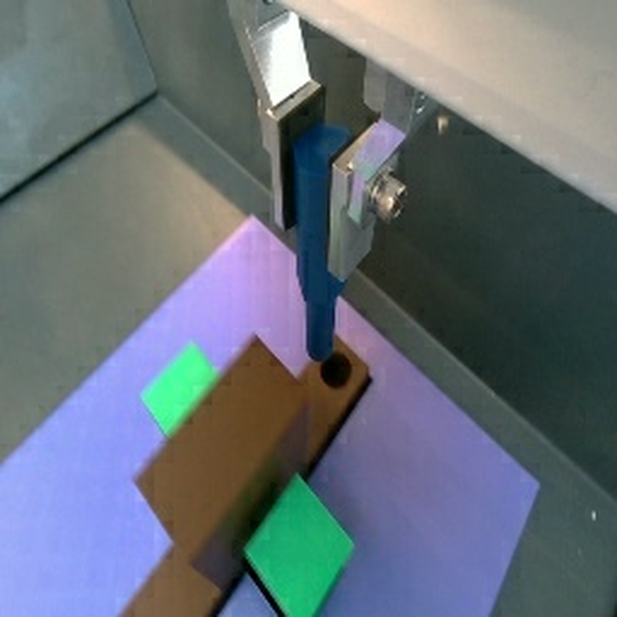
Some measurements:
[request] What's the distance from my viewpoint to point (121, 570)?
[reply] 18.7 centimeters
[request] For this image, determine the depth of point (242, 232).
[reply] 28.5 centimeters
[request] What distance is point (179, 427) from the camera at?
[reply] 13.8 centimeters
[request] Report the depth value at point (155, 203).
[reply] 36.9 centimeters
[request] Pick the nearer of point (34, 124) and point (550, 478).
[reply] point (550, 478)
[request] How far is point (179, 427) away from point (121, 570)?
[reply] 9.4 centimeters
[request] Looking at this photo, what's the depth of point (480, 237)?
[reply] 25.8 centimeters
